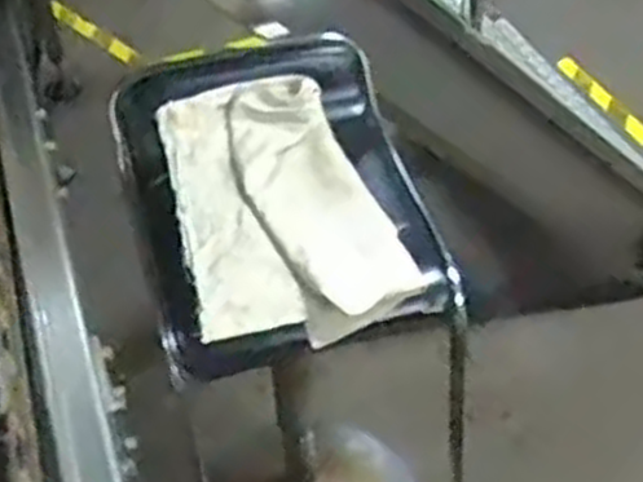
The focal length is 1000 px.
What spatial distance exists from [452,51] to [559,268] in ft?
2.01

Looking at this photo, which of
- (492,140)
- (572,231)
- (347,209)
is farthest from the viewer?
(572,231)

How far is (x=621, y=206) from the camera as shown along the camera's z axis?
5.839ft

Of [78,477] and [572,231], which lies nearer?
[78,477]

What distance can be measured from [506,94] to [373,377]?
682 millimetres

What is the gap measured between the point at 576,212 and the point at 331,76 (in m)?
0.67

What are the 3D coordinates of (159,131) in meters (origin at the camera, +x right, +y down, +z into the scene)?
(-0.198, -0.132, 1.232)

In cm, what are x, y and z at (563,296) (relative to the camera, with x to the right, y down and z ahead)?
(47.4, 11.2, 198.5)

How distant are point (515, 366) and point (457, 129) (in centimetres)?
48.7

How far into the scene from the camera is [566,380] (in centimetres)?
185.2

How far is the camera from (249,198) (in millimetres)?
1154

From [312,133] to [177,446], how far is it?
0.55 meters

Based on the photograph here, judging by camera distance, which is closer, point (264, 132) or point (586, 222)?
point (264, 132)

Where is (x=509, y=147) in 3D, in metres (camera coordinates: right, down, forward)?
(0.304, -0.149, 1.657)

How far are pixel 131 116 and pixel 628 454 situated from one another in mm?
1092

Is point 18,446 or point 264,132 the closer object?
point 18,446

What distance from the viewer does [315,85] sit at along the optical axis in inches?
49.19

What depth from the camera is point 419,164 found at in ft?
5.78

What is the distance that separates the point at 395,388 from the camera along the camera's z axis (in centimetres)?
199.8

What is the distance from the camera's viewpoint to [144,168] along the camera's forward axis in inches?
46.89

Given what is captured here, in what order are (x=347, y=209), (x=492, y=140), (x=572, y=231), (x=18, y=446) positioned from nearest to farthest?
(x=18, y=446)
(x=347, y=209)
(x=492, y=140)
(x=572, y=231)

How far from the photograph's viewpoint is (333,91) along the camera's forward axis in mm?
1300

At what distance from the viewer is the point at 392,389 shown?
78.68 inches
